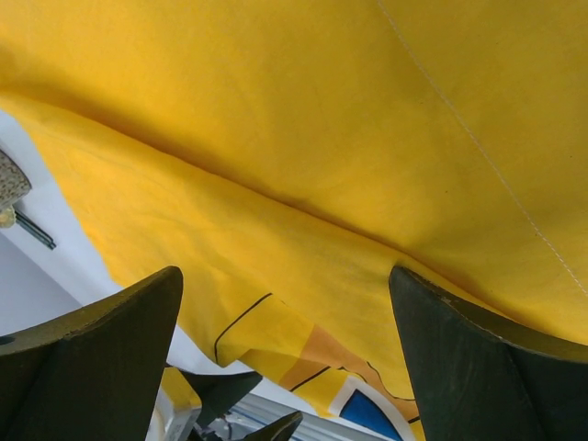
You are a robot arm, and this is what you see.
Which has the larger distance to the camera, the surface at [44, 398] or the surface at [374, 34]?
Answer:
The surface at [374, 34]
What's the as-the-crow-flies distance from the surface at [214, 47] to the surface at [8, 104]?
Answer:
0.18 meters
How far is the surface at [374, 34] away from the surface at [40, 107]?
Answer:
0.21 meters
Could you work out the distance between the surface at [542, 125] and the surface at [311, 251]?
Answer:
0.10 meters
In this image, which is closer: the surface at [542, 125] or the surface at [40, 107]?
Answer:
The surface at [542, 125]
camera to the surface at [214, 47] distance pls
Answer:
0.13 meters
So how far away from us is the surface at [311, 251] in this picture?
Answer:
0.17 meters
